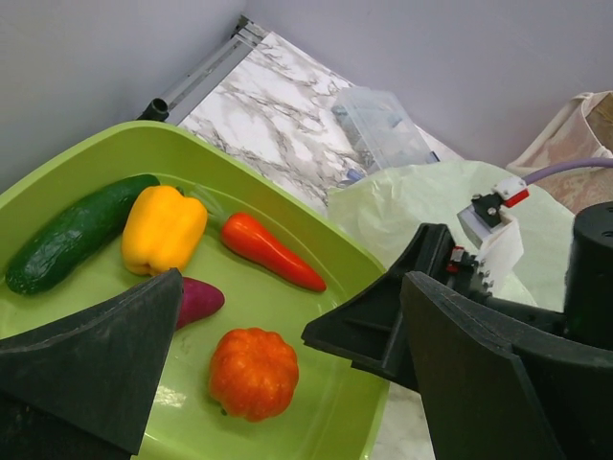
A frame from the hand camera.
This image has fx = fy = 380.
If I tell the robot to shift its gripper leftward in the camera frame, will that help it reach the purple sweet potato? Return JSON.
=> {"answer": "yes"}
Which half of the photo could you skip when looking for the purple sweet potato, left or right? Return JSON.
=> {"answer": "right"}
Is the horizontal gap from the yellow pepper at (167,222) to the left edge bigger than half the image width? Return JSON.
=> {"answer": "no"}
